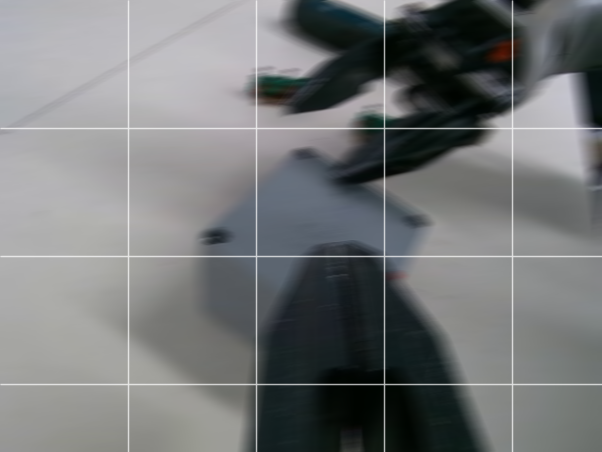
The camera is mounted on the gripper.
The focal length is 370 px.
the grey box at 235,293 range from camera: 14 cm
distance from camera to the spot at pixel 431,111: 17 cm
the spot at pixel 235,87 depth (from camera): 29 cm
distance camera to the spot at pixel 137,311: 16 cm
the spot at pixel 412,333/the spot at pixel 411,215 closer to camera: the spot at pixel 412,333
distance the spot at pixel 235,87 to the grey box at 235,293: 20 cm
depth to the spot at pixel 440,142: 17 cm
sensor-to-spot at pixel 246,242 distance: 14 cm
